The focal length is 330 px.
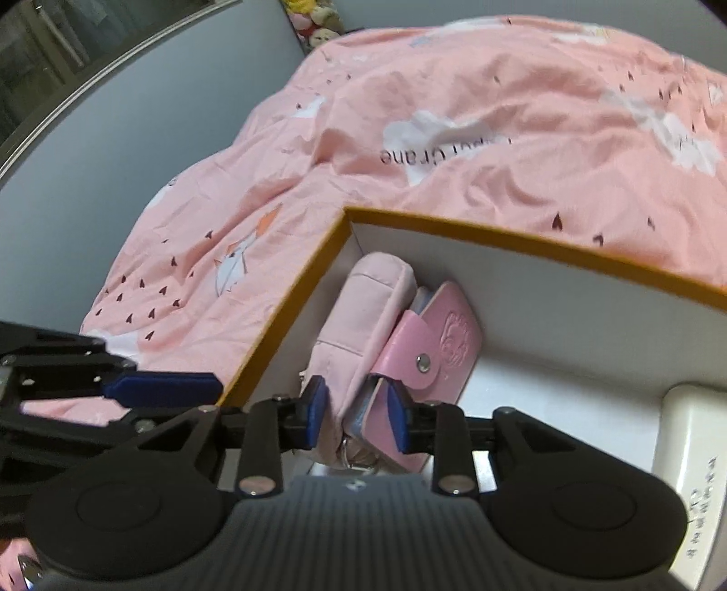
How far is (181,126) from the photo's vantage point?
45.68 inches

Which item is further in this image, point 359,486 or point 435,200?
point 435,200

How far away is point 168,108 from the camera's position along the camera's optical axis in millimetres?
1078

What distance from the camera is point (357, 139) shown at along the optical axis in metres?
0.372

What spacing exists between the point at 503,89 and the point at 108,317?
62.1 cm

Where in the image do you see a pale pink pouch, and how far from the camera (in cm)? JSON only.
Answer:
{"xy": [363, 318], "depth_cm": 16.7}

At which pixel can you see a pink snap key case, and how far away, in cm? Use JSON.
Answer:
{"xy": [432, 350], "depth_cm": 17.6}

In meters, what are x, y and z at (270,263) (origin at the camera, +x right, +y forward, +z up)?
(-0.090, 0.343, 0.043)

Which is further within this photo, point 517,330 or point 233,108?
point 233,108

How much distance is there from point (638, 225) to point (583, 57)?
414mm

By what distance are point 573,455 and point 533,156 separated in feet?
1.069

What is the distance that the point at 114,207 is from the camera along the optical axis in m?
1.014

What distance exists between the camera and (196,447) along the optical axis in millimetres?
66

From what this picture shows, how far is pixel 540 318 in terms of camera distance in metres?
0.170

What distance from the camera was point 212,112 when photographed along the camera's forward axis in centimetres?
127.2

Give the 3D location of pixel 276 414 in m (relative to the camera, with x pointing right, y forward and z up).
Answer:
(-0.023, 0.092, -0.031)

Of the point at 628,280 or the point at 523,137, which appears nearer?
the point at 628,280

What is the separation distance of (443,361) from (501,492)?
0.134 meters

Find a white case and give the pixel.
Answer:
[695,454]

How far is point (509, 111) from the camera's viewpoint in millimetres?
331
